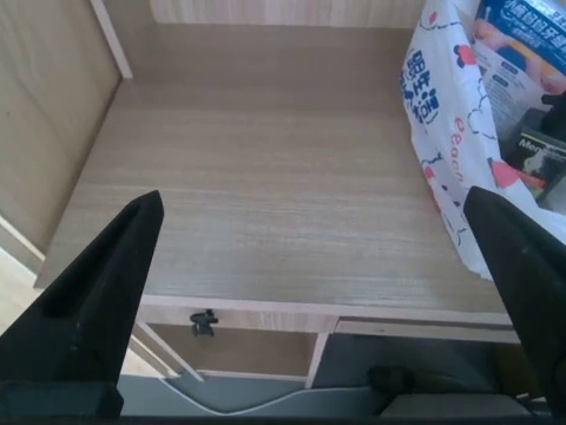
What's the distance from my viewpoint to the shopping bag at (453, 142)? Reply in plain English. 14.7 in from the camera.
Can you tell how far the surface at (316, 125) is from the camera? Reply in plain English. Looks like 19.6 in.
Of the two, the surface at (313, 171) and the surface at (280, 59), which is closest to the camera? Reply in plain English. The surface at (313, 171), I think.
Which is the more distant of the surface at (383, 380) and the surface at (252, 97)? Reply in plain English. The surface at (383, 380), it's more distant.
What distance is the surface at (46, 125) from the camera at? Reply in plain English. About 16.0 in.
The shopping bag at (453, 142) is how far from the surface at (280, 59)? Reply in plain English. I get 11.9 in.
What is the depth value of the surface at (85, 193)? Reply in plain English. I'd say 17.2 in.
